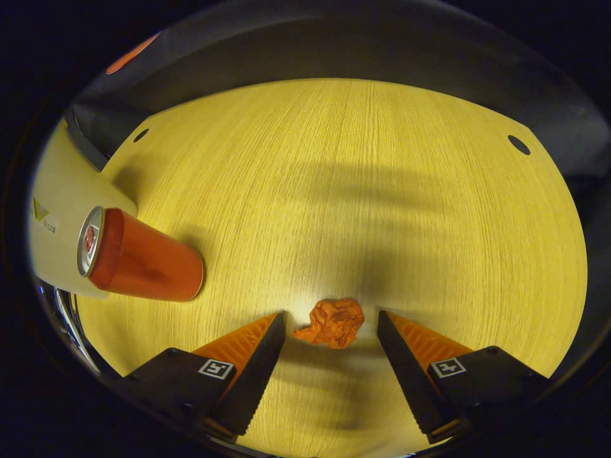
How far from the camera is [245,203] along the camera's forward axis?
0.195m

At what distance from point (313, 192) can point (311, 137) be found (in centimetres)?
9.3

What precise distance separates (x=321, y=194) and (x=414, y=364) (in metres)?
0.169

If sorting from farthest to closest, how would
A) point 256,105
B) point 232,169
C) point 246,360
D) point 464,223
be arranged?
point 256,105 → point 232,169 → point 464,223 → point 246,360

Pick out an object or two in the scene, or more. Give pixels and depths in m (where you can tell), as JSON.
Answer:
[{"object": "pop can", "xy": [139, 256]}, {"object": "crumpled orange paper", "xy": [331, 322], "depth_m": 0.128}, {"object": "wooden desk", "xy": [368, 191], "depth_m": 0.184}]

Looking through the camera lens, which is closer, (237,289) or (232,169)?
(237,289)

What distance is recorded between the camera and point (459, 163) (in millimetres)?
188

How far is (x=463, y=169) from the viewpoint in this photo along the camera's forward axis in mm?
184

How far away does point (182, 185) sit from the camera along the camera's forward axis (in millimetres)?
221

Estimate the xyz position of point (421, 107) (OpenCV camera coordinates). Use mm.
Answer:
(188, -242, 244)

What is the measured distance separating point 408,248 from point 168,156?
368 mm

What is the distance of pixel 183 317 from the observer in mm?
156

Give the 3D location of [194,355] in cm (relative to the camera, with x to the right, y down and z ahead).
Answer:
(-5.9, 7.0, 7.1)

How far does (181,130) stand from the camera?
29.1 cm

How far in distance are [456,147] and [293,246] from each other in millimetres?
260

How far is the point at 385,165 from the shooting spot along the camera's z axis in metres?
0.195

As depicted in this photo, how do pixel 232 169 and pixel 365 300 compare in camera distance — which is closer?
pixel 365 300

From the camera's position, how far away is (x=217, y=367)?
66 millimetres
